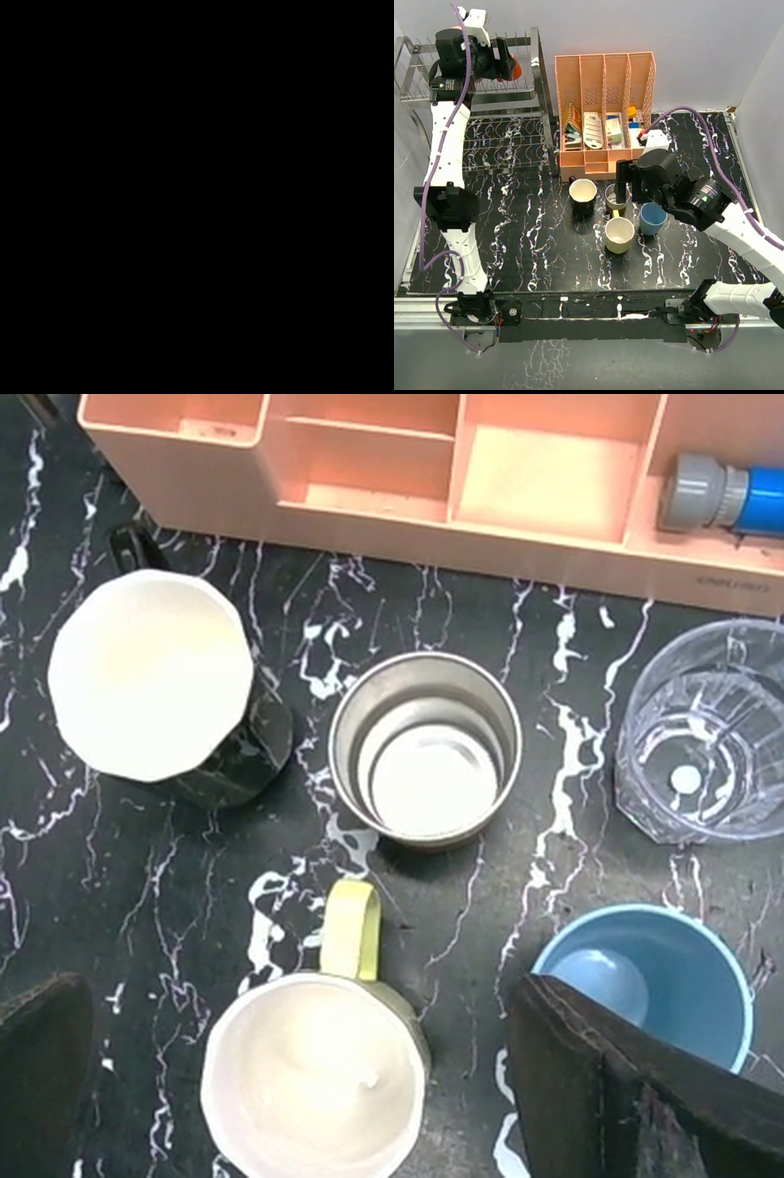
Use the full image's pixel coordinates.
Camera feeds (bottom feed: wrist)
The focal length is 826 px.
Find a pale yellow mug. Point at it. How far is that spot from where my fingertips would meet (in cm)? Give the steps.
Where the fingertips would meet: pixel (299, 990), depth ≈ 14.9 cm
Pale yellow mug: pixel (312, 1085), depth ≈ 33.4 cm
Ahead = object depth - fingertip depth = 33.4 - 14.9 = 18.5 cm
Right of the fingertips ≈ -0.5 cm
Down from the fingertips ≈ 5.9 cm
Distance = sqrt(ahead^2 + right^2 + down^2) = sqrt(18.5^2 + (-0.5)^2 + 5.9^2) = 19.4 cm
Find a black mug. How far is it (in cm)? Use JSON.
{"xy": [151, 672], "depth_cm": 32.4}
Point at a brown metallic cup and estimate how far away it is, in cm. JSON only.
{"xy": [425, 750], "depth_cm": 40.8}
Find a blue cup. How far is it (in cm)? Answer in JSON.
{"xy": [640, 986], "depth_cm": 38.4}
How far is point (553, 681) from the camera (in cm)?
40.4
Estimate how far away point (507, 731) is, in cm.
34.3
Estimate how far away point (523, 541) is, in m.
0.372
